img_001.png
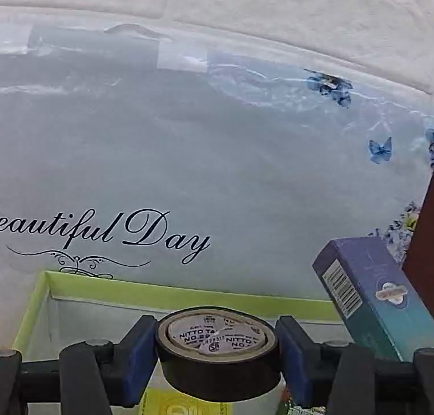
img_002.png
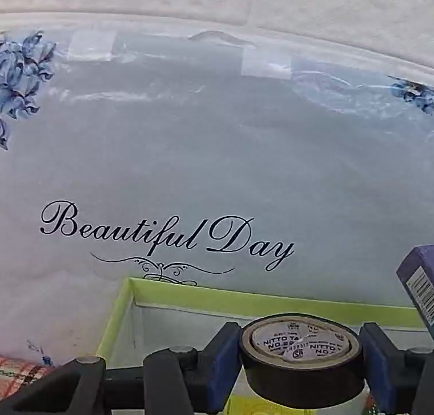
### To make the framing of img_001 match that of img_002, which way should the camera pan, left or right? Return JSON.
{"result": "left"}

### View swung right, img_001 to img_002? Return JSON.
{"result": "no"}

